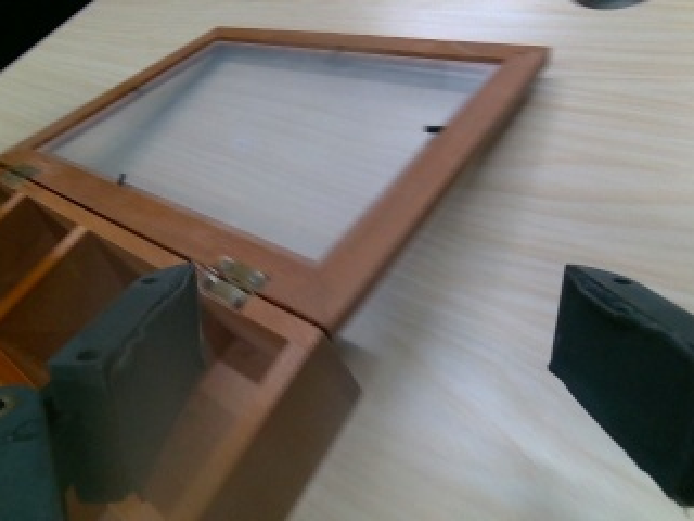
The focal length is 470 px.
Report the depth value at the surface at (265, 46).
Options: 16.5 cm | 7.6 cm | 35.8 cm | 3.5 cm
35.8 cm
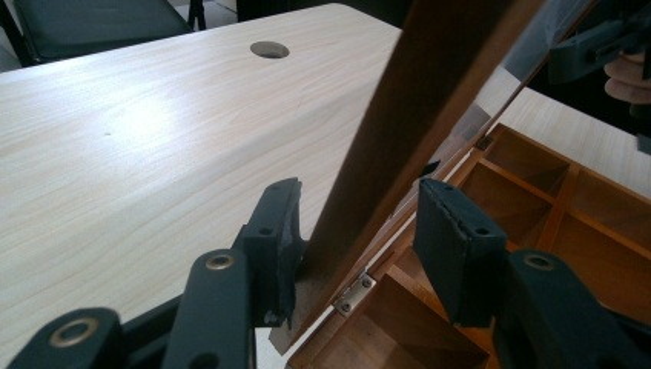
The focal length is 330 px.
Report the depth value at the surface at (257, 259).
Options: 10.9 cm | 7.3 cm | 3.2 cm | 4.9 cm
7.3 cm
